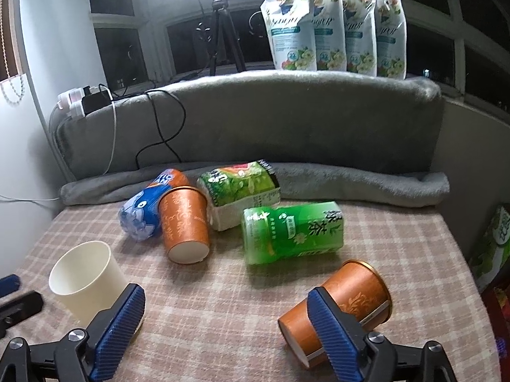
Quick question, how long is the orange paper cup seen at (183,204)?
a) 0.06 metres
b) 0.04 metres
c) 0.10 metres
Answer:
c
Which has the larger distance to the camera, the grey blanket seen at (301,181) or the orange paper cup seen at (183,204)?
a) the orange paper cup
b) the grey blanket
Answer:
b
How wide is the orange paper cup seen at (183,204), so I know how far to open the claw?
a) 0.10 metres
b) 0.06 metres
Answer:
b
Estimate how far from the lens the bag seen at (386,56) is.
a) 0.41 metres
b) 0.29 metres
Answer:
b
